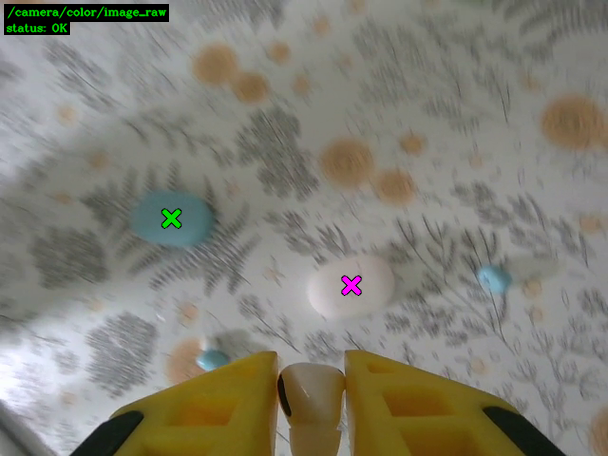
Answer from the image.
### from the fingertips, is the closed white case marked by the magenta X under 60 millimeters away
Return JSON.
{"estimate": false}

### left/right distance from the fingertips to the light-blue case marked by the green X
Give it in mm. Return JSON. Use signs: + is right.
{"right_mm": -100}

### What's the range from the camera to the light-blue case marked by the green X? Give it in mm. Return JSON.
{"estimate_mm": 274}

